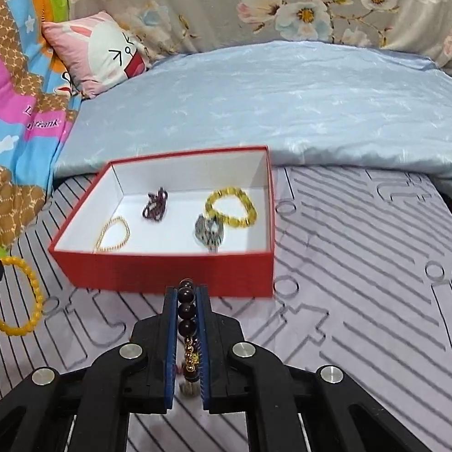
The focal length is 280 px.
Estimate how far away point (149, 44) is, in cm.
100.8
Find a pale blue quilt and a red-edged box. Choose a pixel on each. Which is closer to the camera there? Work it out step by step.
Pale blue quilt: pixel (319, 103), depth ≈ 49.3 cm
Red-edged box: pixel (243, 264), depth ≈ 22.7 cm
Depths: 22.7 < 49.3
Answer: red-edged box
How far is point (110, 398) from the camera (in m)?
0.054
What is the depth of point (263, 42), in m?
0.918
